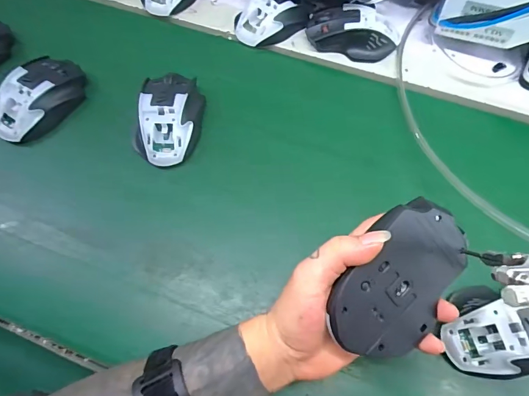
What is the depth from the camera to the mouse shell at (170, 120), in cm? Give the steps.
Edge pixels: (170, 72), (170, 167)
True size across the view ≈ 10.8 cm
Size in pixels = 167 - 72 = 95 px
Focal length ≈ 390 px
Distance from the camera = focal length · true size / size in pixels = 390 · 10.8 / 95 = 44.3 cm
